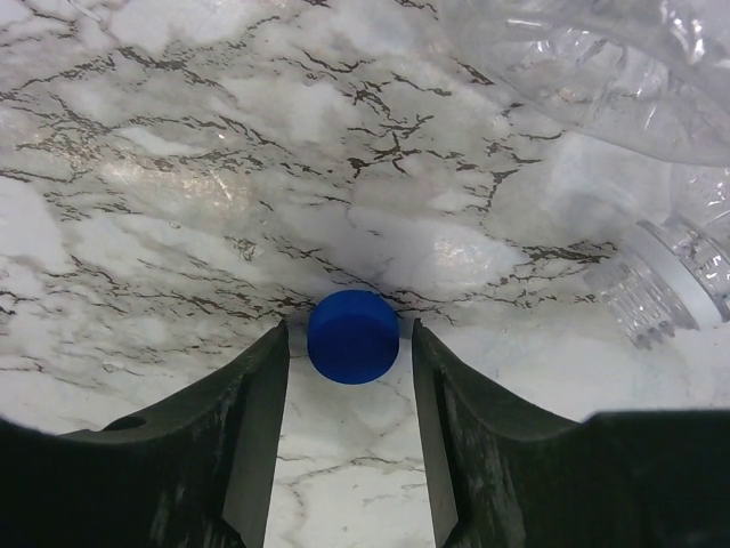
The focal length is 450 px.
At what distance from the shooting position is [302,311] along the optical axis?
14.9 cm

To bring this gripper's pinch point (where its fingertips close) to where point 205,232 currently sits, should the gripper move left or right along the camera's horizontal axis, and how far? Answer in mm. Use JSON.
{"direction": "left", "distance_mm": 43}

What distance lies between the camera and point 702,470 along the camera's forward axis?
3.2 centimetres

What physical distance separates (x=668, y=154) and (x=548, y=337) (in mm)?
69

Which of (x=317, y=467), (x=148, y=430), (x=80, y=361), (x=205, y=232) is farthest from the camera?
(x=317, y=467)

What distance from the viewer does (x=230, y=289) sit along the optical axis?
14.4 cm

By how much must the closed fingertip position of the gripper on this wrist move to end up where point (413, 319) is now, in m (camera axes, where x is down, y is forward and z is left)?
(-0.005, 0.003, -0.021)

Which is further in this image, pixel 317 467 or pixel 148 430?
pixel 317 467

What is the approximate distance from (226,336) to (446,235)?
0.265 feet

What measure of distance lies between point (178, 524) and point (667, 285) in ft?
0.38

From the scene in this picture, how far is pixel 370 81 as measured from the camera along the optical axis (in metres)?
0.12

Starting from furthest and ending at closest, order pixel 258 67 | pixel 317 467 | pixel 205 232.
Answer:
pixel 317 467 > pixel 205 232 > pixel 258 67

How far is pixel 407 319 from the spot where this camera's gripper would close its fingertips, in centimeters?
2.0

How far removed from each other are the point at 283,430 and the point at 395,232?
0.09 metres

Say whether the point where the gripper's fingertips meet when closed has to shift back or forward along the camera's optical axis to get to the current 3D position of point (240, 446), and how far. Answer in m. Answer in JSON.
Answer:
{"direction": "back", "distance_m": 0.058}

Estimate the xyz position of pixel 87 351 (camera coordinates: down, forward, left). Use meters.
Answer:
(0.026, 0.153, 0.097)

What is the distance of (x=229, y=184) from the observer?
0.421 ft

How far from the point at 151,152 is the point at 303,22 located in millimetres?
54

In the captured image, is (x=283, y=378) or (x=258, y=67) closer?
(x=258, y=67)

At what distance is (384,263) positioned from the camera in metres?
0.14

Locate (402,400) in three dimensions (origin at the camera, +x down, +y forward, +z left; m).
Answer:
(0.047, 0.169, -0.013)

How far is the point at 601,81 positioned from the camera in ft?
0.39

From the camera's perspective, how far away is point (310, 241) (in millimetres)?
138

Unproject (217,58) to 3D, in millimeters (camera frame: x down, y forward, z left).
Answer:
(-55, 113, 38)

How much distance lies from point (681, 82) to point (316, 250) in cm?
11.2

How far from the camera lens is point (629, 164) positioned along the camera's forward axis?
13.0cm
